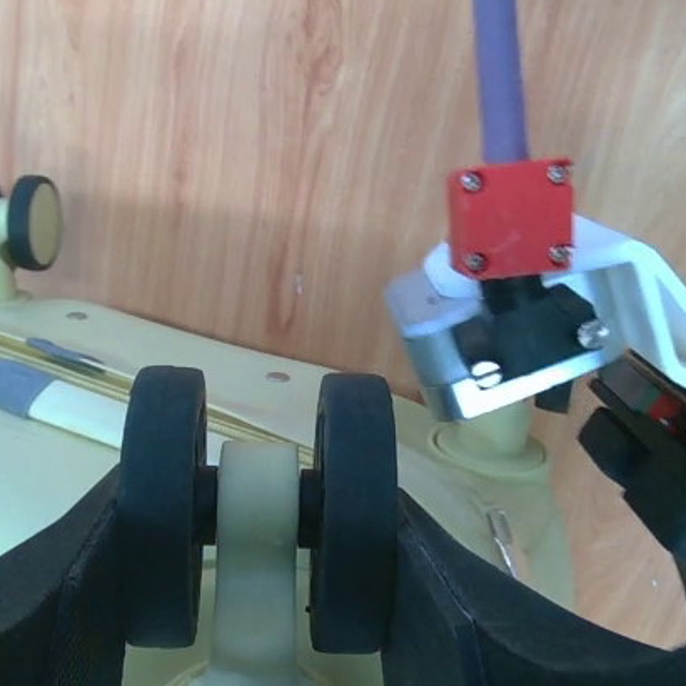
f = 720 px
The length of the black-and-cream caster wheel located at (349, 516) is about 48 millimeters.
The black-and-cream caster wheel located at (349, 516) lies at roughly 114 millimeters from the camera.
